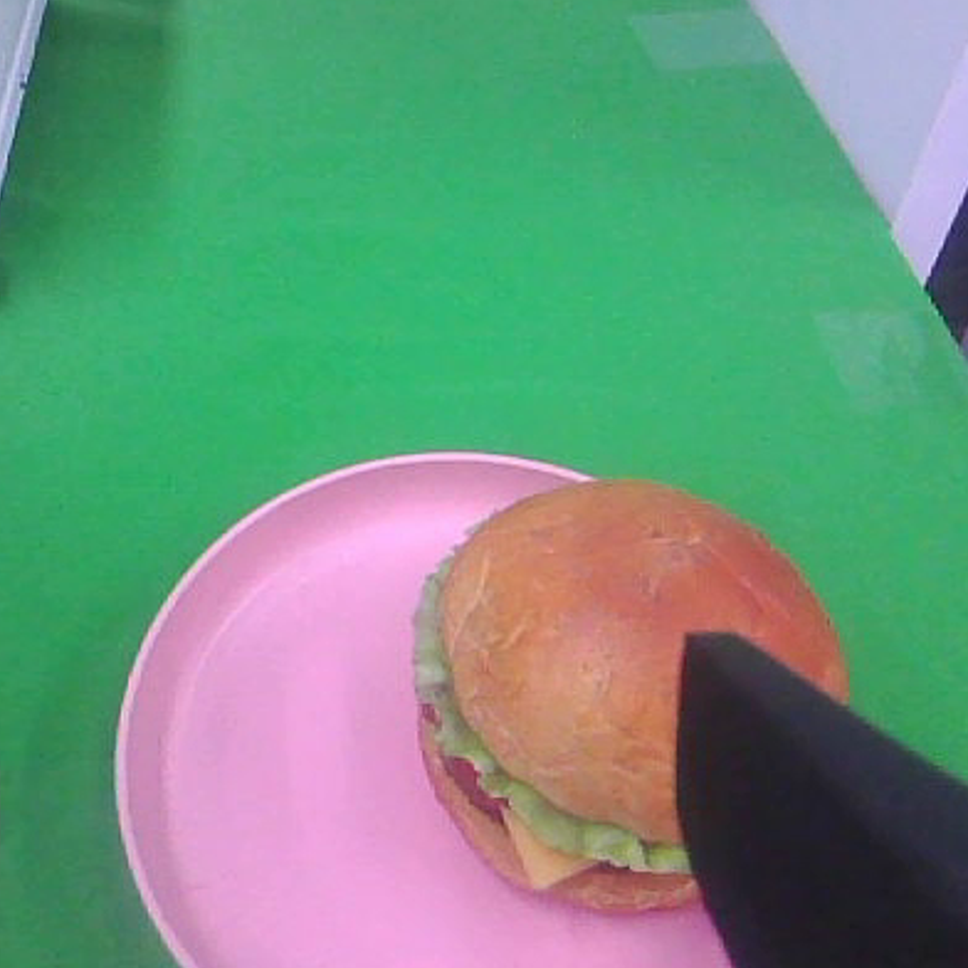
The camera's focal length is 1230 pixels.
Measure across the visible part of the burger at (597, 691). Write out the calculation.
True span ~ 12.1 cm
Endpoints: (477, 853), (729, 514)
Span in pixels = sqrt((729 - 477)**2 + (853 - 514)**2) = 422 px
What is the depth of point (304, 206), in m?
0.582
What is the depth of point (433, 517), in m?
0.443
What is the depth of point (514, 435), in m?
0.485
